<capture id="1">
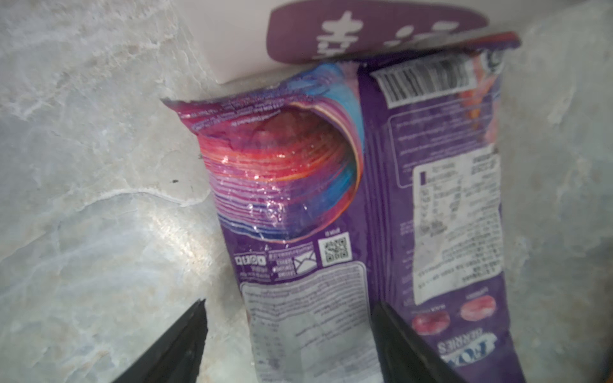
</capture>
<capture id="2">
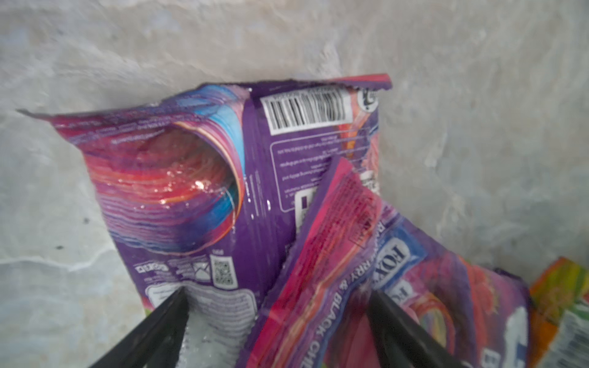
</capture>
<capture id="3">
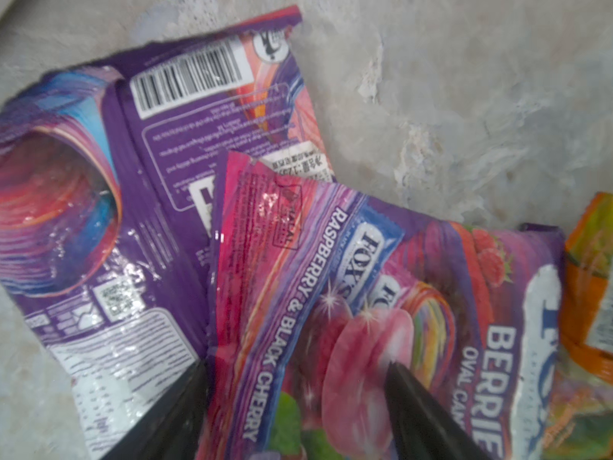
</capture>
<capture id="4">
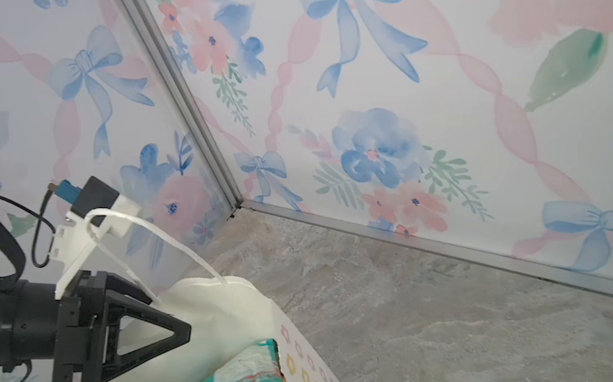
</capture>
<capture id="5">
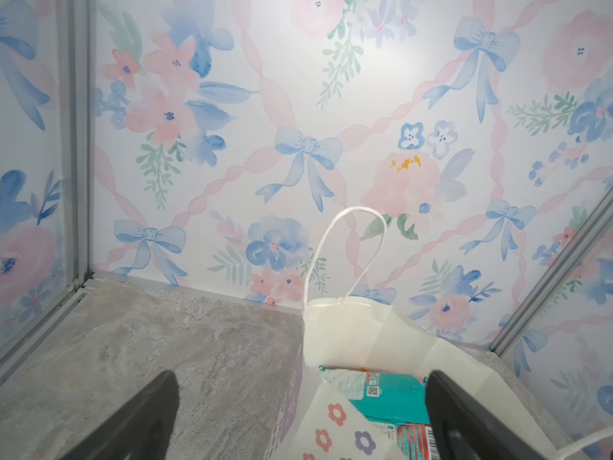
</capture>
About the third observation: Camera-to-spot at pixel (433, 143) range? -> I'd estimate 0.12m.
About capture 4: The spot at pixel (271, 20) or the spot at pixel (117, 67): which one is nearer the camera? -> The spot at pixel (271, 20).
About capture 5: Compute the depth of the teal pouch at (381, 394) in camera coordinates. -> About 0.25m.
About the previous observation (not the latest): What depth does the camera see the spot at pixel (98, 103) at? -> 0.66m.
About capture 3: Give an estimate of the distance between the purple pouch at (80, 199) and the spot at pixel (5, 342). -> Close to 0.08m.
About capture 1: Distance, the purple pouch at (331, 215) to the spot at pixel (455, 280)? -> I'd say 0.07m.
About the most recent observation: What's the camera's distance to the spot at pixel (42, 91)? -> Maybe 0.39m.
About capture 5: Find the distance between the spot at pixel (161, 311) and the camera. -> It's about 0.52m away.
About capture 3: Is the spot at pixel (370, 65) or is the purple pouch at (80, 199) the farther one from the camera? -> The spot at pixel (370, 65), it's more distant.
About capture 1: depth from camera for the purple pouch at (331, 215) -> Approximately 0.08m.
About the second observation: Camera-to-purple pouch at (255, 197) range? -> It's 0.08m away.
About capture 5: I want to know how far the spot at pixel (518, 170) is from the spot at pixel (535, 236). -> They're about 0.21m apart.
